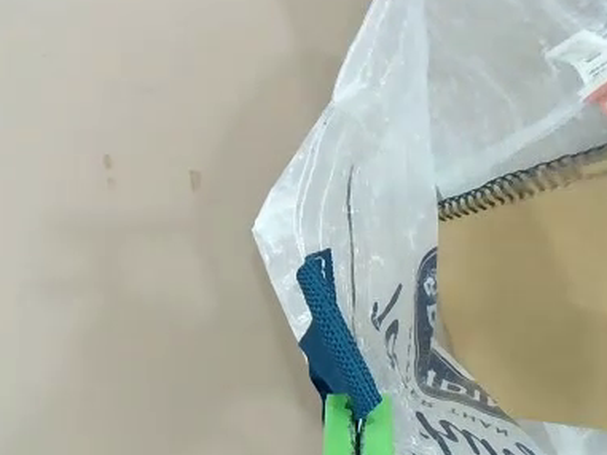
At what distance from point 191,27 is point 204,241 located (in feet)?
0.475

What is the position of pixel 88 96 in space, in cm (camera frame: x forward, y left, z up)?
(36.4, 14.4, 8.8)

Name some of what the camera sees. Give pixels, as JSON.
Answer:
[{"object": "navy strap", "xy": [336, 353]}, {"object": "brown spiral notebook", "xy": [596, 293]}, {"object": "bag", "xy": [502, 64]}]

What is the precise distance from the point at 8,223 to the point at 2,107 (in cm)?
8.0

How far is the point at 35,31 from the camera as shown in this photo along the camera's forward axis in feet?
1.192

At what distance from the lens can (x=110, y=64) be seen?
367 mm

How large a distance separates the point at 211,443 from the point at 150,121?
0.210 metres

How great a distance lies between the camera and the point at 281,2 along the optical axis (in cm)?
38.3

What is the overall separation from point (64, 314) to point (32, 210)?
0.070 meters

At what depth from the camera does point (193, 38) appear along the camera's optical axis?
37.4 centimetres

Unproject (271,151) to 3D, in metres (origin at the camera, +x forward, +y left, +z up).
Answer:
(0.373, 0.021, 0.049)

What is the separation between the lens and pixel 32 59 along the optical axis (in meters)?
0.361

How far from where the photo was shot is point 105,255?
356 millimetres

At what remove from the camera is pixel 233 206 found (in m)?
0.367

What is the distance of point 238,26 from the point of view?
1.240 feet
